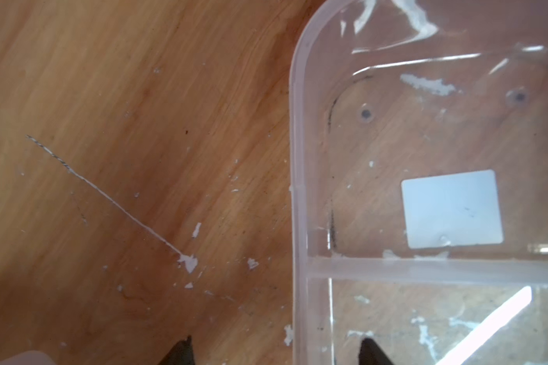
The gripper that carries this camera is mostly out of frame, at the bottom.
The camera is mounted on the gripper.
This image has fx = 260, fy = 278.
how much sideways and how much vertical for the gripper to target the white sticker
right: 9.4 centimeters; up: 2.5 centimeters
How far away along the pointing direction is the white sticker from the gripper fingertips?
6.1 centimeters
